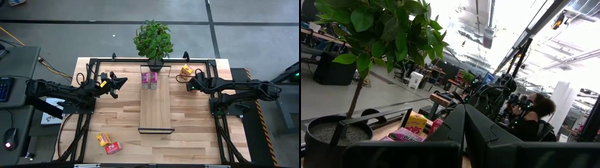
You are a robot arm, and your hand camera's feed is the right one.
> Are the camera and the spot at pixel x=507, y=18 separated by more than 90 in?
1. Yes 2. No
1. Yes
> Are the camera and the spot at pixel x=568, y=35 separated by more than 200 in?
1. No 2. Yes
1. No
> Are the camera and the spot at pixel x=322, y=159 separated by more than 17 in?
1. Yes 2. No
2. No
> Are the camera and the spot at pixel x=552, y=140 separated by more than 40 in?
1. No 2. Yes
2. Yes
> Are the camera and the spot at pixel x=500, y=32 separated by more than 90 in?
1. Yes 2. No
1. Yes
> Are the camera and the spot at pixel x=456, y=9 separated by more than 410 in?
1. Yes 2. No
2. No
